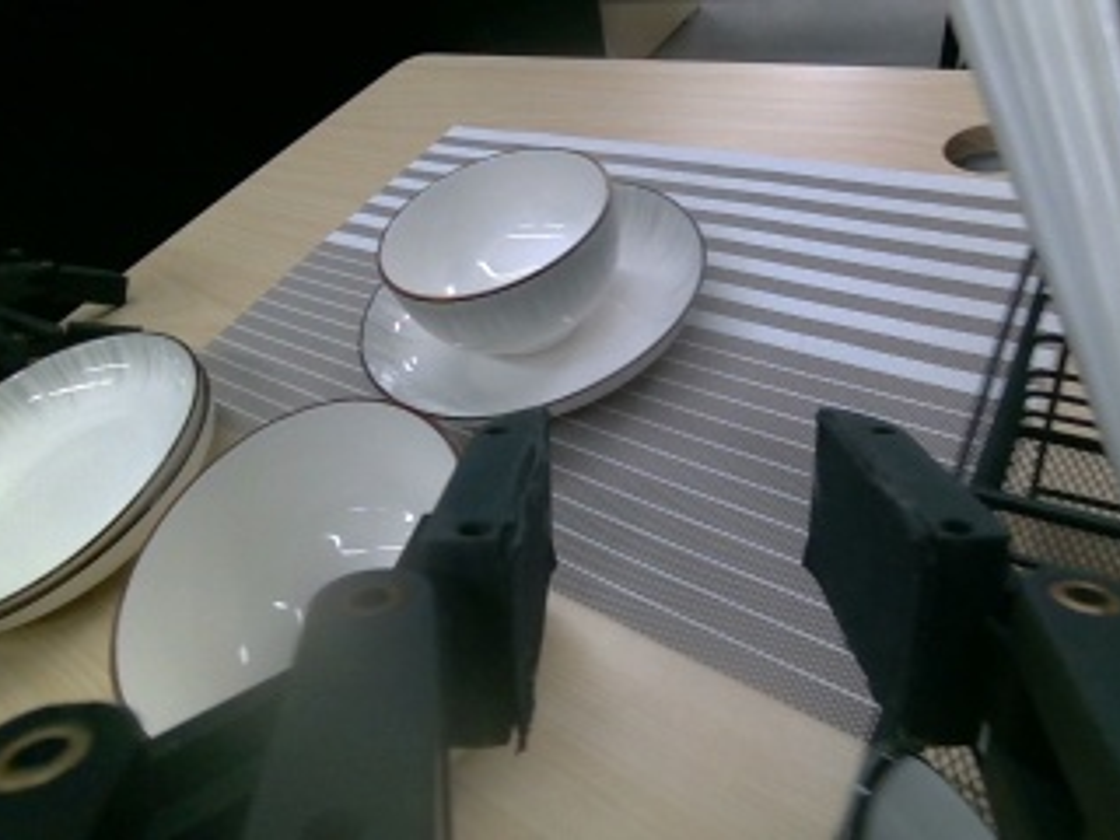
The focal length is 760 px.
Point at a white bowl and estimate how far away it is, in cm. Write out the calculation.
Position in the image: (498, 243)
Opposite edges: (379, 250), (614, 250)
Span in the image = 614 - 379 = 235 px
Real span ≈ 11.4 cm
Distance = focal length · real span / span in the image = 760 · 11.4 / 235 = 36.9 cm
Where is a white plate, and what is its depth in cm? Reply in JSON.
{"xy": [295, 516], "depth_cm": 26.4}
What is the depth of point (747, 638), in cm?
26.8
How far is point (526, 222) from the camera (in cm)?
38.8
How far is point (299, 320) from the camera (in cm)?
47.3
